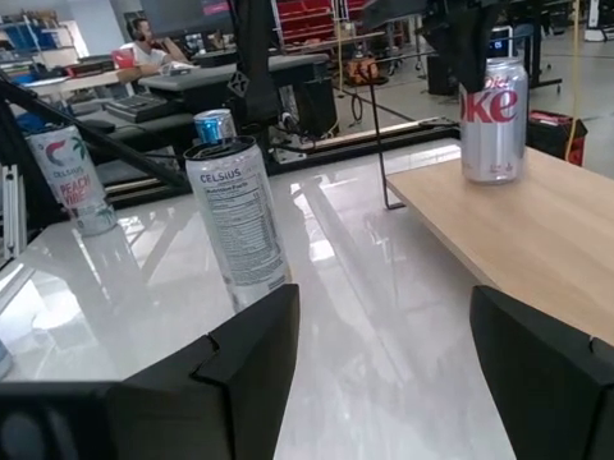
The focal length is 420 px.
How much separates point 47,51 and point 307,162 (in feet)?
14.725

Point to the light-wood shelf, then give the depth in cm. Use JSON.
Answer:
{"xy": [574, 237], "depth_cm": 31.2}

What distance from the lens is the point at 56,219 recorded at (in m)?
0.732

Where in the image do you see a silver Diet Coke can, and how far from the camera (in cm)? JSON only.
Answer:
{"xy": [493, 122], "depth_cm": 40.2}

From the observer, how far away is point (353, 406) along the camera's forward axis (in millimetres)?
274

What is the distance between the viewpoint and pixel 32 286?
1.754 ft

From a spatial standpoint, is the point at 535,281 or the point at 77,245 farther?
the point at 77,245

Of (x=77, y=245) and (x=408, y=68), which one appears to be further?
(x=408, y=68)

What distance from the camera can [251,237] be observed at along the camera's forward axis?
1.067ft

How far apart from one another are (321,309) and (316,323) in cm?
2.0

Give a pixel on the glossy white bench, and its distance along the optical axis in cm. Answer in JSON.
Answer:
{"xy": [369, 345], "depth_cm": 32.3}

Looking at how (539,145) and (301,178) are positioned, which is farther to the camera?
(539,145)

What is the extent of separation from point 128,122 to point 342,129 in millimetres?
3004

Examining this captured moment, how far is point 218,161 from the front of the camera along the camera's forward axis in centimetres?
29.9

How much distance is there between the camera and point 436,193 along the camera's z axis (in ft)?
1.440

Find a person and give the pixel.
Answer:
(141,36)

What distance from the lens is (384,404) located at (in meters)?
0.270

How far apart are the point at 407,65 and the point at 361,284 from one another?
5438mm

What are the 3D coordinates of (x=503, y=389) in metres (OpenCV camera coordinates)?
(0.042, 0.034, 0.084)

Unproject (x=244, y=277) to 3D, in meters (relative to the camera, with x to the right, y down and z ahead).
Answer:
(-0.049, 0.039, 0.340)

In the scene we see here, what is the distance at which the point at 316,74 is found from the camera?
1.319 metres
